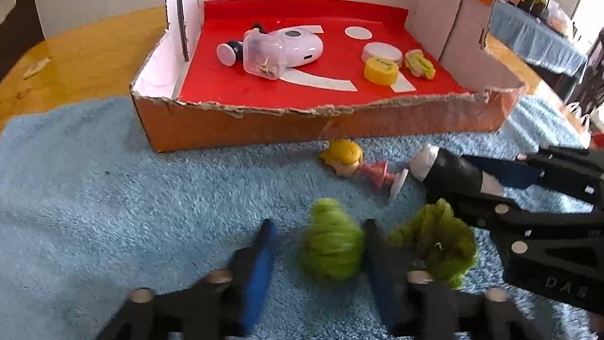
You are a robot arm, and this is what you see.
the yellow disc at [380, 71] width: 3.0cm.
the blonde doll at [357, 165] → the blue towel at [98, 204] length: 15.4cm.
